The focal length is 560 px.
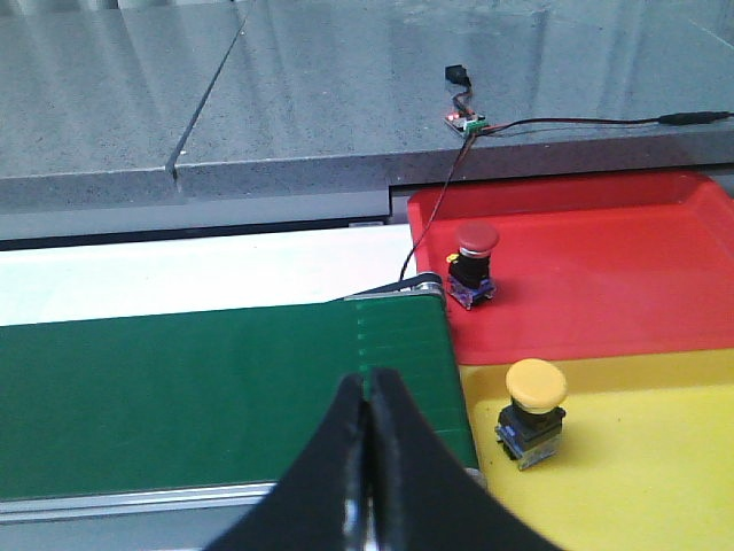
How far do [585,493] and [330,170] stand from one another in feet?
1.21

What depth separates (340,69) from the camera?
751 millimetres

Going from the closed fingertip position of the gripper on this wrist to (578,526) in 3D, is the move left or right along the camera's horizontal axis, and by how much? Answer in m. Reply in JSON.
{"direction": "right", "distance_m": 0.131}

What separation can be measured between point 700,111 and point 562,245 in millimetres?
187

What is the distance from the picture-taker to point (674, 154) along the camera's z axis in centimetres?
56.9

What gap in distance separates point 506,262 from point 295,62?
1.398ft

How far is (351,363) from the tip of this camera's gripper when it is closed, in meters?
0.28

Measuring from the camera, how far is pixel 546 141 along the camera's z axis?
560mm

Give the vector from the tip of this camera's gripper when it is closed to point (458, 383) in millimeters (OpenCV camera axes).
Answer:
(57, 48, 252)

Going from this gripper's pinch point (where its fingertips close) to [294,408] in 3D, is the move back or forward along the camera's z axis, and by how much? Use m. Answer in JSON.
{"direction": "forward", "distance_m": 0.248}

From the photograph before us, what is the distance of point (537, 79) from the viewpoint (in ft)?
2.23

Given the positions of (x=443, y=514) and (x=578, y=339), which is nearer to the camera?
(x=443, y=514)

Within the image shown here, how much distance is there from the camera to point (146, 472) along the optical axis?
1.109 ft

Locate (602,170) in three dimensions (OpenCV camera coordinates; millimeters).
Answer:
(241, -96, 586)

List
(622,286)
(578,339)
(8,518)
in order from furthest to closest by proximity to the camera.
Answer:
(622,286)
(578,339)
(8,518)

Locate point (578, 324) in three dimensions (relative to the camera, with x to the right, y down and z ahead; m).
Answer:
(0.181, 0.053, 0.491)

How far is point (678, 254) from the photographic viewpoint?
554 mm

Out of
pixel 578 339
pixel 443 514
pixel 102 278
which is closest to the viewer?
pixel 443 514

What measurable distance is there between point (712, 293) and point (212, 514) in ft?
1.49

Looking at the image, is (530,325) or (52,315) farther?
(52,315)

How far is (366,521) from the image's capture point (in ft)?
0.28

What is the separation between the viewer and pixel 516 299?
521 millimetres

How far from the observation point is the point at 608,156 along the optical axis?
1.869 feet

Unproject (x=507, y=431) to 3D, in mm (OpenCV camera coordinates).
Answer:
(93, 114, 385)

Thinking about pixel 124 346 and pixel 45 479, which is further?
pixel 124 346

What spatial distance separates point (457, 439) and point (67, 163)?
19.49 inches

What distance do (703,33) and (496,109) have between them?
36.4cm
